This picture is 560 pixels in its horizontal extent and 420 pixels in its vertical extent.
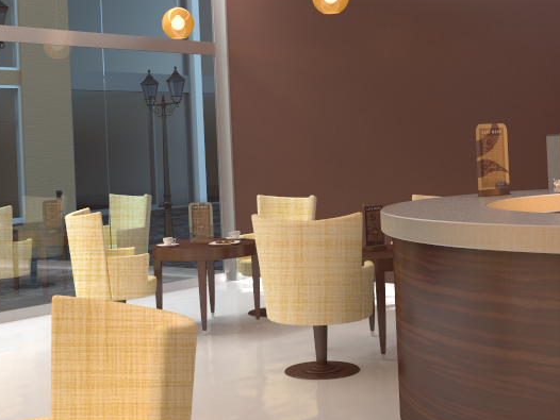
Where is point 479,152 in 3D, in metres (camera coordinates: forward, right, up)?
(5.37, 1.14, 0.33)

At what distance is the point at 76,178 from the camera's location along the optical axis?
8.96 meters

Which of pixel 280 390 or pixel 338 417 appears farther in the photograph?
pixel 280 390

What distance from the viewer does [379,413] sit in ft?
16.7

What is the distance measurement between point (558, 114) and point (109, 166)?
14.1 ft

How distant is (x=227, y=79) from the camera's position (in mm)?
10360

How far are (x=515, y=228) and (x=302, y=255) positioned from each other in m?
2.33

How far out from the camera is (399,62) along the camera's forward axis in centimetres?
881

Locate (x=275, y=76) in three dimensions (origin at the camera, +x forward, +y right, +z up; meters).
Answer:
(9.93, -0.05, 1.42)

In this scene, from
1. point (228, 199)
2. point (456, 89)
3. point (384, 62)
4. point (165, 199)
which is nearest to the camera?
point (456, 89)

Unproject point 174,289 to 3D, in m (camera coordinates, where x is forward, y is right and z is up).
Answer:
(9.90, -1.10, -0.83)

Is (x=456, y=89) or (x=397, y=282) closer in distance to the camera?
(x=397, y=282)

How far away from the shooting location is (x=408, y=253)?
422 centimetres

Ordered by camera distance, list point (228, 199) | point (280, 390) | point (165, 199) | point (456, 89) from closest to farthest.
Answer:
point (280, 390)
point (456, 89)
point (165, 199)
point (228, 199)

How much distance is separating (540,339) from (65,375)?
1.76 metres

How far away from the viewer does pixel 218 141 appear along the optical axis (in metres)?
10.4

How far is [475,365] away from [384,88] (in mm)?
5484

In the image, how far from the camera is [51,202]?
8.76m

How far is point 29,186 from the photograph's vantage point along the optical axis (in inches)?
337

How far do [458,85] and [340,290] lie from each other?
327 centimetres

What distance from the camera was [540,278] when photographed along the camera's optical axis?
11.5 ft

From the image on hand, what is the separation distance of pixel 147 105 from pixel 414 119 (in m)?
2.76

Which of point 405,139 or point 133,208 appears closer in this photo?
point 405,139
